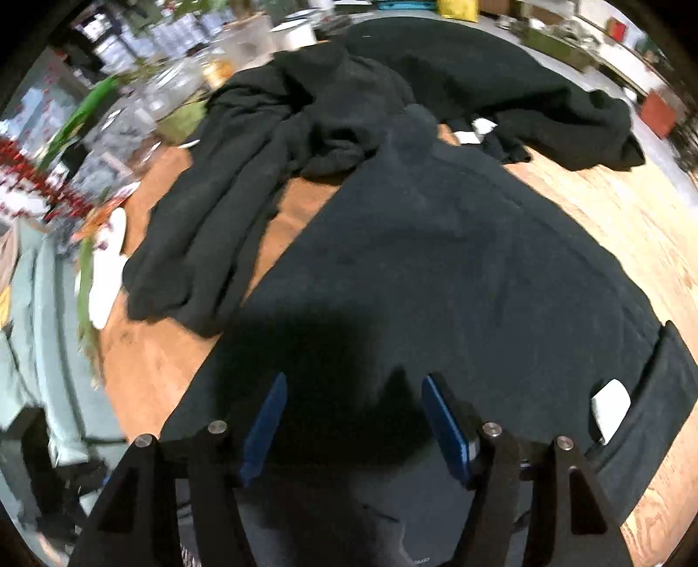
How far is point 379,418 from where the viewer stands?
11.7cm

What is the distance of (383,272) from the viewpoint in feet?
0.46

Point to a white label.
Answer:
(611, 410)

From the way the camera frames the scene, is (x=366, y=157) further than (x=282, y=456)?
Yes

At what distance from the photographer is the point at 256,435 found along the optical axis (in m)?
0.07

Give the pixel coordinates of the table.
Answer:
(611,205)

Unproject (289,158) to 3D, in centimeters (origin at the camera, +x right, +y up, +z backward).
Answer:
(-4.4, 10.1, -16.9)

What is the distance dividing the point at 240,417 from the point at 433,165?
181 mm

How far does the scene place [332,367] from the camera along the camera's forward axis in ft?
0.41

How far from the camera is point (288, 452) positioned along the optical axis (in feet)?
0.38

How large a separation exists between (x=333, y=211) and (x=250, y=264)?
62 millimetres

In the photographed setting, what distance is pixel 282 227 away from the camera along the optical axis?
174mm

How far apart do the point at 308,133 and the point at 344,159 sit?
0.111 feet

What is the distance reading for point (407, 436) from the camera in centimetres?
11.4

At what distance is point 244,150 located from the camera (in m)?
0.15

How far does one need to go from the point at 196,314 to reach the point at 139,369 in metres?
0.06

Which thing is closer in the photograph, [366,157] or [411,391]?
[411,391]

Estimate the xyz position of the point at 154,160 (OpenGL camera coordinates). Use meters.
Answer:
(-0.266, 0.189, -0.254)
